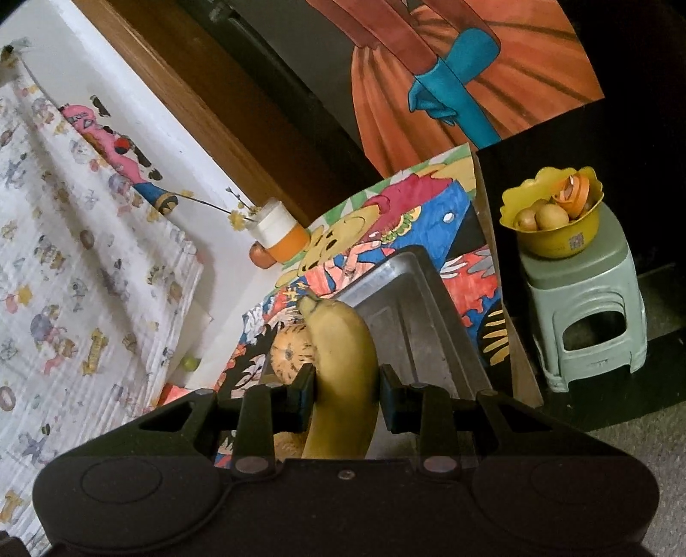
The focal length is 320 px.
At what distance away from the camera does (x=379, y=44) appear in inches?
20.31

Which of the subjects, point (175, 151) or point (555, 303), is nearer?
point (555, 303)

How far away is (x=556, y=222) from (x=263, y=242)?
51.2 centimetres

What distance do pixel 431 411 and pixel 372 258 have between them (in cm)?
25.4

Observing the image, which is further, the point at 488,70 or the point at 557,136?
the point at 557,136

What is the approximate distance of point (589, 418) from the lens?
1.822 ft

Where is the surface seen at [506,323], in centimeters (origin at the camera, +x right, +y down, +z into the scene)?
(9.8, 1.7, 17.8)

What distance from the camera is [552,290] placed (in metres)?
0.497

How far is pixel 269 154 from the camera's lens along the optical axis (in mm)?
609

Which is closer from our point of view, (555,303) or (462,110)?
(555,303)

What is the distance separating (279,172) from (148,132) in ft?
1.064

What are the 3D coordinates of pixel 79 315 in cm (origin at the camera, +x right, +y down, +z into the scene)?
(-39.4, 2.9, 34.9)

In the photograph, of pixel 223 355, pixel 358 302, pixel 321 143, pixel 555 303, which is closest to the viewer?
pixel 358 302

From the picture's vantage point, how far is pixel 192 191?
602mm

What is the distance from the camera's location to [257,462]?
0.055 meters

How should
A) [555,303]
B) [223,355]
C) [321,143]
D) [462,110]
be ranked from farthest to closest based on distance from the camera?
[321,143]
[462,110]
[555,303]
[223,355]

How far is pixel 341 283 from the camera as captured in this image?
342 mm

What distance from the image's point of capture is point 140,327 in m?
0.441

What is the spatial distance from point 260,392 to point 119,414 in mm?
437

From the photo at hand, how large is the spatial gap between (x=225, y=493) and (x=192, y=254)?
574mm

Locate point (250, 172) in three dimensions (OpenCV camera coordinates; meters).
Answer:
(-0.191, -0.246, 0.586)

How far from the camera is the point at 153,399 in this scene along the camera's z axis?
1.369ft

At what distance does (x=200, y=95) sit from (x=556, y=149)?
2.512ft
